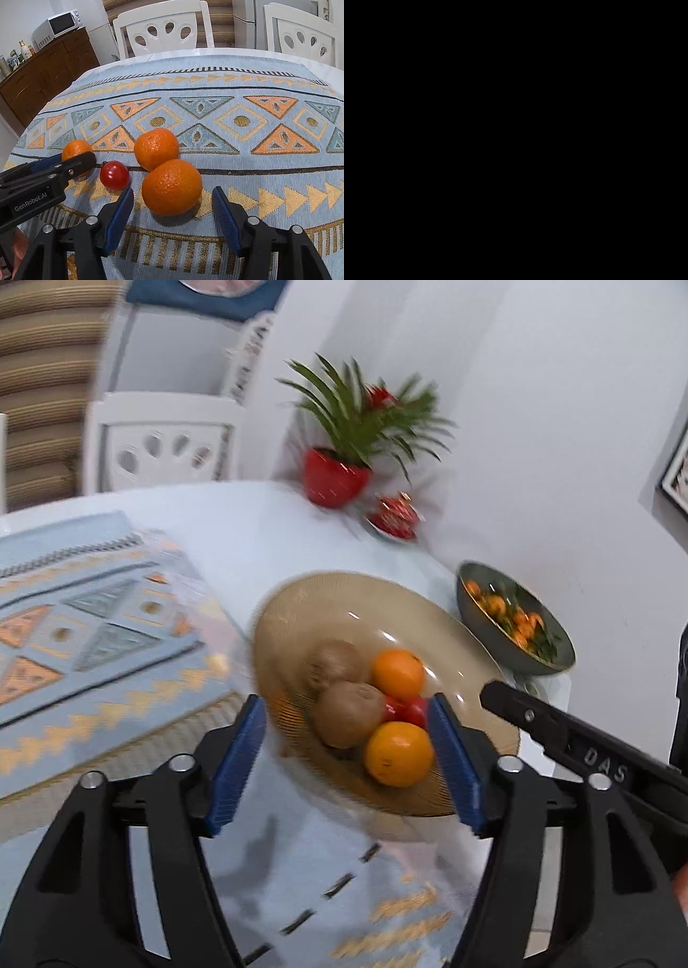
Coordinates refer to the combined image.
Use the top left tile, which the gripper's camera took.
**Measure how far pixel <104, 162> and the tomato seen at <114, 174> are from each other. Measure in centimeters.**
My estimate is 4.6cm.

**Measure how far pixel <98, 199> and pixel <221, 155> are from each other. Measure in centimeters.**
My estimate is 13.0cm.

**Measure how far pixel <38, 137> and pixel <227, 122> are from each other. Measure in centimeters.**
My estimate is 35.3cm.

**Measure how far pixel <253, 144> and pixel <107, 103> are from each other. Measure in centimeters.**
My estimate is 22.8cm.

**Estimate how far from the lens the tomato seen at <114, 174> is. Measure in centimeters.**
Its depth is about 13.4cm.

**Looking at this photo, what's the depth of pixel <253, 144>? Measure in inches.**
The camera is 5.8in from pixel <253, 144>.

